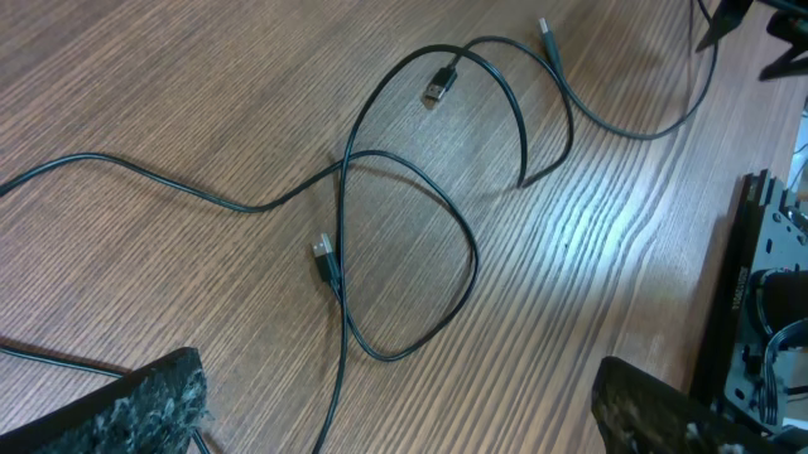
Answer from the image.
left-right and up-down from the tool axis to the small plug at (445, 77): 3 centimetres to the right / 4 centimetres up
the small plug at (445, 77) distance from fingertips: 27 centimetres
